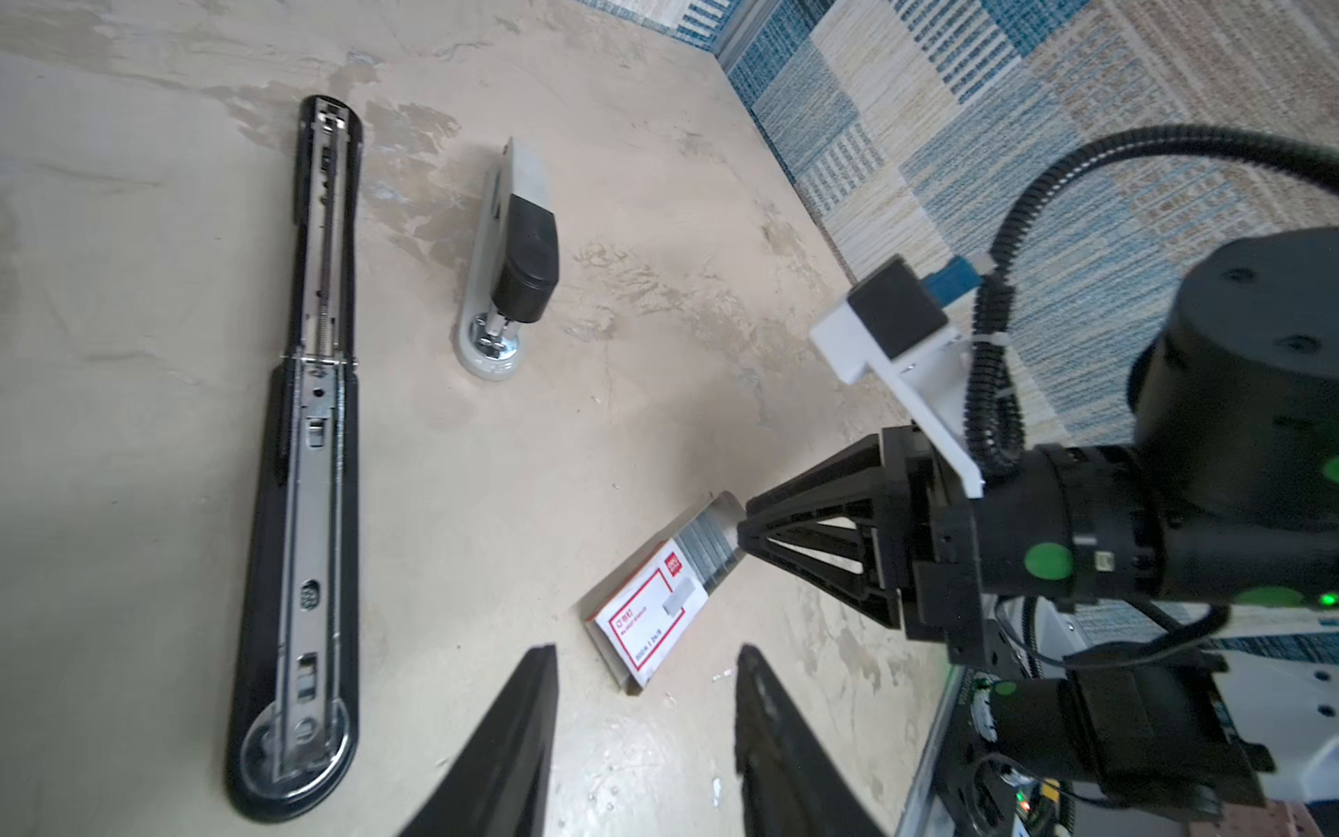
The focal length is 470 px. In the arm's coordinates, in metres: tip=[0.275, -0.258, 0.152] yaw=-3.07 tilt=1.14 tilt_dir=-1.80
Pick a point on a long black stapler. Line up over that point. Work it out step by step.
Long black stapler: at (311, 471)
Where the gripper would land: (453, 706)
Offset right in the image: about -0.073 m
Offset up in the image: about 0.066 m
Image right, in the arm's axes = (cos(yaw), sin(yaw)) = (cos(-3.07), sin(-3.07)) = (-0.997, -0.072)
Image up, in the arm's axes = (-sin(yaw), cos(yaw)) = (0.072, -0.997)
Move = offset right * image right + offset up * image up = -0.073 * (-0.997, -0.072) + 0.066 * (0.072, -0.997) = (0.078, -0.061) m
Target = tip + move = (0.275, -0.258) + (0.078, -0.061) = (0.353, -0.319) m
Distance to move = sqrt(0.078^2 + (-0.061)^2) = 0.099 m
Lined up before the move (within 0.02 m)? 0.099 >= 0.02, so no
